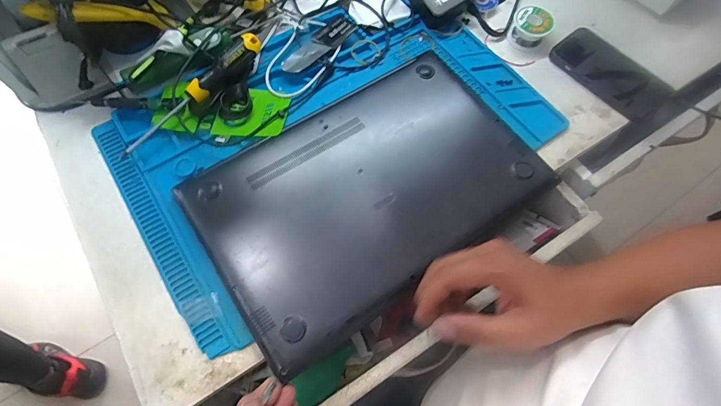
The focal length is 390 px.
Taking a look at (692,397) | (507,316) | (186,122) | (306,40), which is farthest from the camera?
(306,40)

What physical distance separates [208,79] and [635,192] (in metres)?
1.49

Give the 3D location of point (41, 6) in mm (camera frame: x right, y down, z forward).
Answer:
(-335, -206, 407)

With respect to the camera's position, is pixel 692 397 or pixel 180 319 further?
pixel 180 319

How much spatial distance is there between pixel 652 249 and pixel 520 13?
1.090 feet

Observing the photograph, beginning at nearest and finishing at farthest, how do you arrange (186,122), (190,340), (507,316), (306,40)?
(507,316), (190,340), (186,122), (306,40)

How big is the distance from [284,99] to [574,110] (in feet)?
1.19

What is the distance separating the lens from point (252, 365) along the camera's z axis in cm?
35.9

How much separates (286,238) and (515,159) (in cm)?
26.3

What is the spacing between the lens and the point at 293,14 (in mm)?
533

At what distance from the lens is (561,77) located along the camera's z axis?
20.04 inches

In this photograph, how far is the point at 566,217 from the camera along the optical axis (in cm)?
48.9

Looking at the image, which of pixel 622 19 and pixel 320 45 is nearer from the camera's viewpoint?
pixel 320 45

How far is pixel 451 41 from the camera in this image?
52.6 centimetres

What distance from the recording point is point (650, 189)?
4.454 feet

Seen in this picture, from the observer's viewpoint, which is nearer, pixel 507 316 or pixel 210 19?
pixel 507 316

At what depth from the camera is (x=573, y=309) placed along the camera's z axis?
32.0cm

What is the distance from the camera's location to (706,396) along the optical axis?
0.21 meters

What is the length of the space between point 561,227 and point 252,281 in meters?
0.38

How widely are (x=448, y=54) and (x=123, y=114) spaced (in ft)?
1.36

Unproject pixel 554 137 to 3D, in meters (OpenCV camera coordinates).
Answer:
(0.232, -0.078, 0.463)

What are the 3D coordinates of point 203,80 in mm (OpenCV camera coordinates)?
(-179, -139, 440)

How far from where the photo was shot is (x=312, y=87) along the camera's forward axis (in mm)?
478
